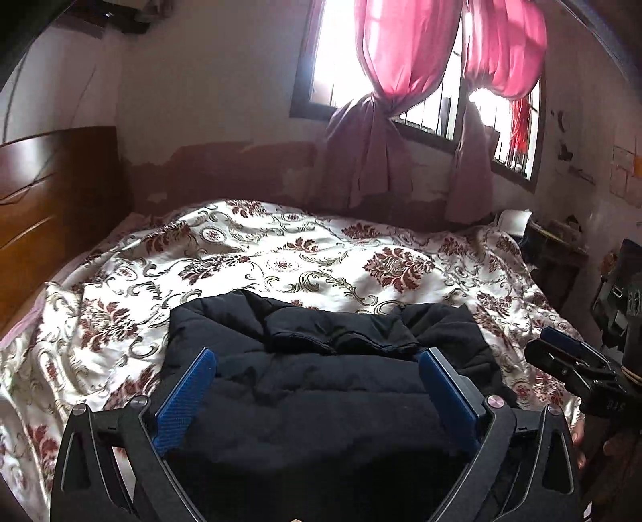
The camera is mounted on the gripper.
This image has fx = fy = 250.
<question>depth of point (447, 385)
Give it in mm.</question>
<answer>79 mm</answer>
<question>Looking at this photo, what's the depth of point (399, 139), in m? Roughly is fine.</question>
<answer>0.99 m</answer>
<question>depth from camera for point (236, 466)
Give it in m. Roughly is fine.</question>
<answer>0.17 m</answer>
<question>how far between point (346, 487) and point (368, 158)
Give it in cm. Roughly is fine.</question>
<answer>111 cm</answer>
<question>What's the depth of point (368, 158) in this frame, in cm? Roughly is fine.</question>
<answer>99 cm</answer>
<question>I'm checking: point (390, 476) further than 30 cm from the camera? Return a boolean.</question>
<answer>False</answer>
